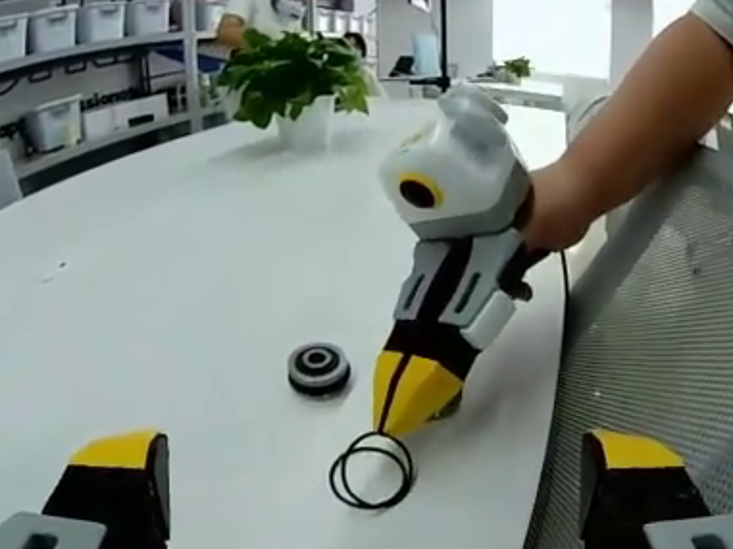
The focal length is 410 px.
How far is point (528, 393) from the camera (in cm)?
26.6
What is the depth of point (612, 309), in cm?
31.8
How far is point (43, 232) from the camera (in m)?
0.541
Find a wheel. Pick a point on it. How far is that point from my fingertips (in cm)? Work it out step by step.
Where the fingertips would meet: pixel (404, 446), depth ≈ 11.6 cm
Wheel: pixel (318, 370), depth ≈ 26.2 cm
Ahead = object depth - fingertip depth = 26.2 - 11.6 = 14.6 cm
Right of the fingertips ≈ -5.3 cm
Down from the fingertips ≈ 1.9 cm
Distance = sqrt(ahead^2 + right^2 + down^2) = sqrt(14.6^2 + (-5.3)^2 + 1.9^2) = 15.6 cm
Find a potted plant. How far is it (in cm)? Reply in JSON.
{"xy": [289, 72], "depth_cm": 82.0}
